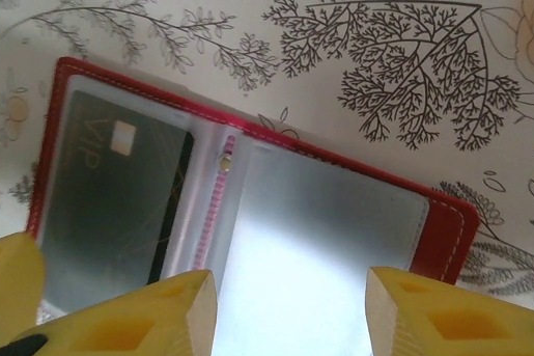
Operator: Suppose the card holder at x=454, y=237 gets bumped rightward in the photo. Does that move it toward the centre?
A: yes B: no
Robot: B
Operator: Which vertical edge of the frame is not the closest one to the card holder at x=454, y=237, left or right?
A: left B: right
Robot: A
